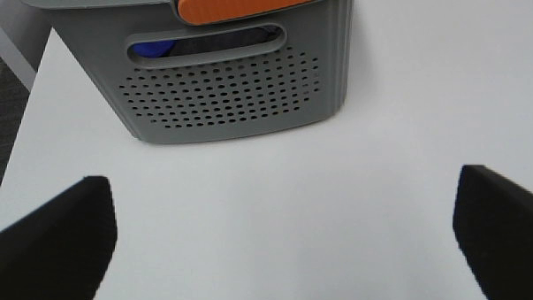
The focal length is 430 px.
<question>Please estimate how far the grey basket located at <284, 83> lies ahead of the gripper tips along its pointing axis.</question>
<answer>about 25.4 cm</answer>
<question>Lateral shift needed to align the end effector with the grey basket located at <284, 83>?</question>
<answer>right 0.6 cm</answer>
